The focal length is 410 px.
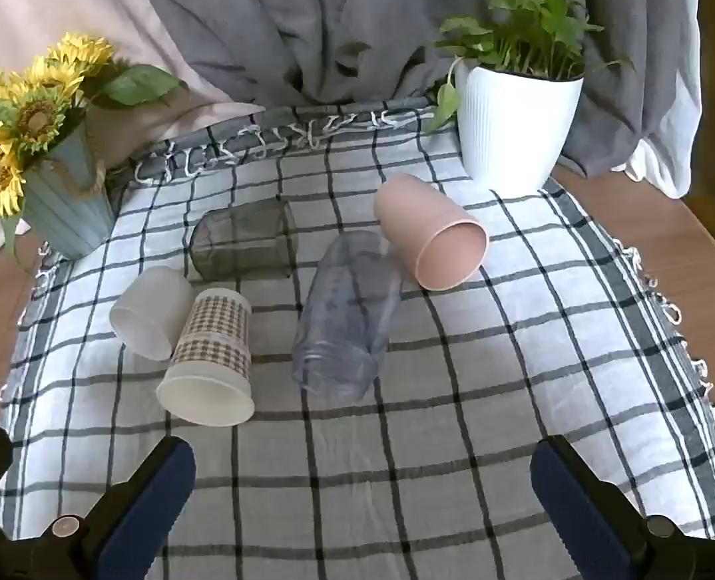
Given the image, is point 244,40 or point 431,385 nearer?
point 431,385

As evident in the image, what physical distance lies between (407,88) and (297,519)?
53.9 cm

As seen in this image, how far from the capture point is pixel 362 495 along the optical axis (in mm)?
259

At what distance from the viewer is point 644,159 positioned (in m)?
0.45

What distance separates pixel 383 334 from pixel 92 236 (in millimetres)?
415

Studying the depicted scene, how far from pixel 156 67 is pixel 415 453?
0.53 meters

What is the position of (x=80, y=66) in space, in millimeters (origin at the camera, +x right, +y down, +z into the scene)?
(-304, -255, 325)

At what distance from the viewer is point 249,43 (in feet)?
1.42

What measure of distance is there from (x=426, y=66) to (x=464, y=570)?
600 millimetres

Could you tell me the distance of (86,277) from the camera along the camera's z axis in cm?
43.4

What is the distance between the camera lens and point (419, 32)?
452mm

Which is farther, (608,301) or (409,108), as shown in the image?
(409,108)

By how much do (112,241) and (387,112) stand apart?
415 millimetres

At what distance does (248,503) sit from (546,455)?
24.0 centimetres

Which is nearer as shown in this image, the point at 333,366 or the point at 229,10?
the point at 333,366

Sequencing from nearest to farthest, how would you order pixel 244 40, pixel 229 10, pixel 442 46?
pixel 442 46
pixel 229 10
pixel 244 40

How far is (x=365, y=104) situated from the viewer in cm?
53.3

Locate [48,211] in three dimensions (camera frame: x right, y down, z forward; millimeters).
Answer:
(-369, -102, 382)

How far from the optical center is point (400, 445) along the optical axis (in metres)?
0.28

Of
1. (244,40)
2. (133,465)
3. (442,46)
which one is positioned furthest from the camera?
(244,40)

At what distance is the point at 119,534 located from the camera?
0.06 metres

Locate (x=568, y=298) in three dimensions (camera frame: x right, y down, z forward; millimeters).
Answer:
(197, 6, 349)

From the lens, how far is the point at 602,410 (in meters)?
0.28
